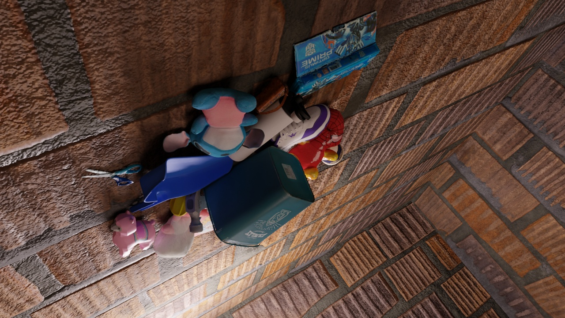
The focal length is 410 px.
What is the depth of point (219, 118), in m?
0.822
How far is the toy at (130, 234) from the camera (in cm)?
106.6
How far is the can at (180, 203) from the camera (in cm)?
113.9
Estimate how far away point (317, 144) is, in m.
1.144
